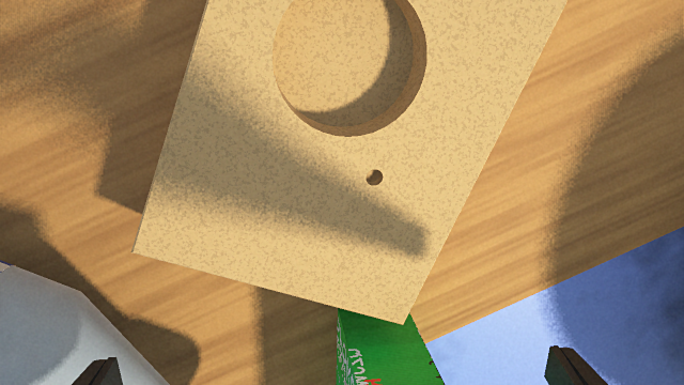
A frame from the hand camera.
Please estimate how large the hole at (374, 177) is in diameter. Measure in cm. 0.4
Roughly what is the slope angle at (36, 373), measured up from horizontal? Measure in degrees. 63
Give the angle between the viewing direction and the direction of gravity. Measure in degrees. 22
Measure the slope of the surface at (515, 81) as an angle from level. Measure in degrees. 0
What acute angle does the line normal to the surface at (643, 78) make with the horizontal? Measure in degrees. 90
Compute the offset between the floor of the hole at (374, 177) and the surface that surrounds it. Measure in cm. 0.3
